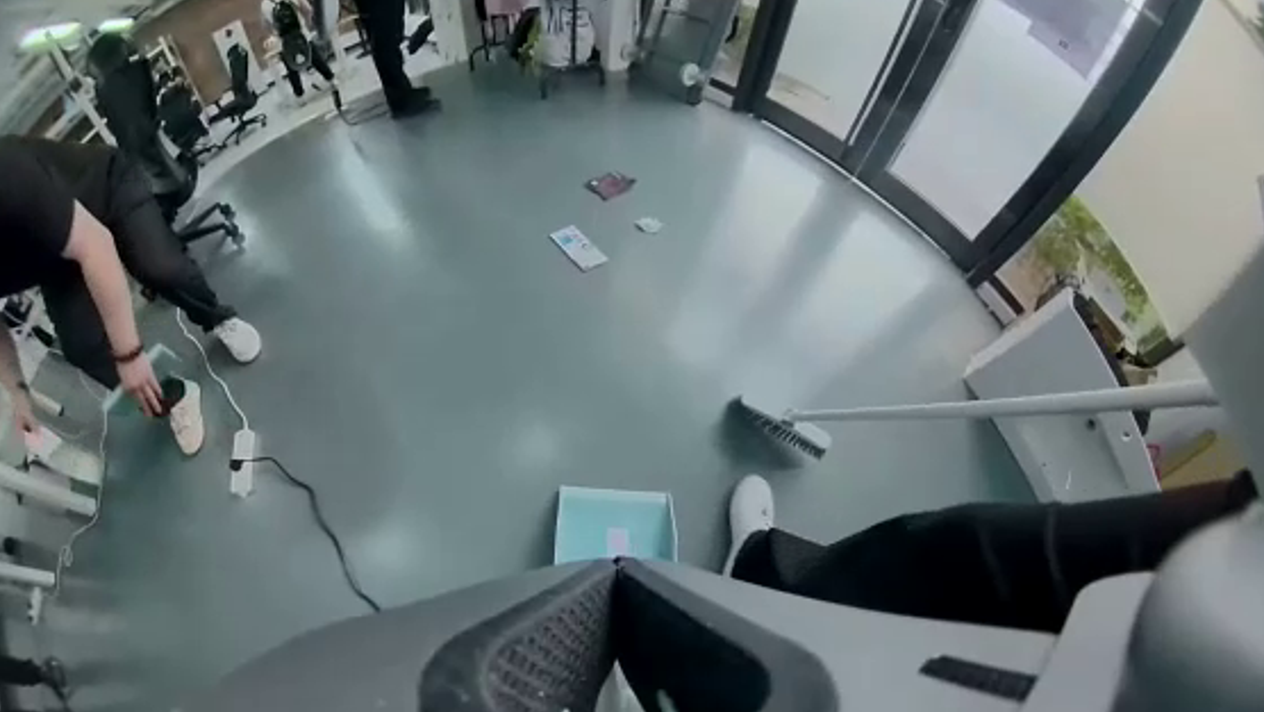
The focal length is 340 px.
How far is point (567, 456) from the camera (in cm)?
80.2
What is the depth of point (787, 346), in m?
0.987
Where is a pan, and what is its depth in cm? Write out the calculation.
Position in the image: (617, 524)
Edge pixels: (555, 524), (676, 524)
Apparent size = 676 - 555 = 121 px
True size ~ 26.6 cm
Depth = focal length * true size / apparent size = 340 * 26.6 / 121 = 74.7 cm
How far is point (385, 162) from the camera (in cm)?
132.7
